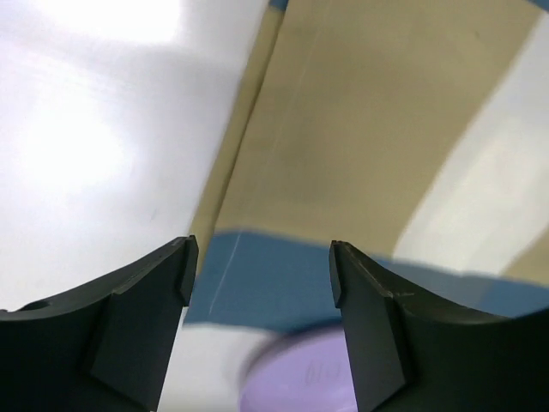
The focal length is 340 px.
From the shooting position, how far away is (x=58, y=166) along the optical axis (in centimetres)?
20.6

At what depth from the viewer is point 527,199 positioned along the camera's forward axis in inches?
11.38

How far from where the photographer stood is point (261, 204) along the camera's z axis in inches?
9.66

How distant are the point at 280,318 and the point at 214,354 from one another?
0.261ft

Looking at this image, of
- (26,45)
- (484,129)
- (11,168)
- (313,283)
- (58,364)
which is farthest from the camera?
(313,283)

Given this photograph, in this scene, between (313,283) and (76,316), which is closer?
(76,316)

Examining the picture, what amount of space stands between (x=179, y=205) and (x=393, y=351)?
0.617ft

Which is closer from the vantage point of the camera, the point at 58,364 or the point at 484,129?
the point at 58,364

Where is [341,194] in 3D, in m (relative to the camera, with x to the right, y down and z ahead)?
(0.050, -0.011, 0.253)

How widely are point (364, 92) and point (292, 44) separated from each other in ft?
0.18

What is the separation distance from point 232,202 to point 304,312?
0.14m

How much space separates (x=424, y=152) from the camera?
0.24m

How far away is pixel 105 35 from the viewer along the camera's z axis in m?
0.17

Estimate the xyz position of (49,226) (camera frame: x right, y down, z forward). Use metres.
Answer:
(-0.153, 0.012, 0.227)

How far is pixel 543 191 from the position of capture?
11.32 inches

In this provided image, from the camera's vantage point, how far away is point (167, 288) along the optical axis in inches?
4.75

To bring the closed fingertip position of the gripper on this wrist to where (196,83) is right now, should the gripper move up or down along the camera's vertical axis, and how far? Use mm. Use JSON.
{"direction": "up", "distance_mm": 89}

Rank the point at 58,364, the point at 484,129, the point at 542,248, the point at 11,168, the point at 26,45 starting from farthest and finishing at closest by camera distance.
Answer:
the point at 542,248, the point at 484,129, the point at 11,168, the point at 26,45, the point at 58,364

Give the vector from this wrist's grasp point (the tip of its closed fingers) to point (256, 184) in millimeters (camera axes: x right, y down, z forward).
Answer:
(-6, -34, 86)

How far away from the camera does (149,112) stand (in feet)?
0.65

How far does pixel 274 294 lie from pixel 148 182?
145 millimetres

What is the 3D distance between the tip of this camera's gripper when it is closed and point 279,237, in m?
0.12

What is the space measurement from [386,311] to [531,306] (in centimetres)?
41.5

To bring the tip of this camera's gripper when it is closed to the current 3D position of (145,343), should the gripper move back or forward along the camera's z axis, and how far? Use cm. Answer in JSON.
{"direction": "back", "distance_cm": 4.8}

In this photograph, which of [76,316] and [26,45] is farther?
[26,45]

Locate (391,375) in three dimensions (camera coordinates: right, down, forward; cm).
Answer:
(2.7, 3.8, 7.6)

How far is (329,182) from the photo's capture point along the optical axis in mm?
245
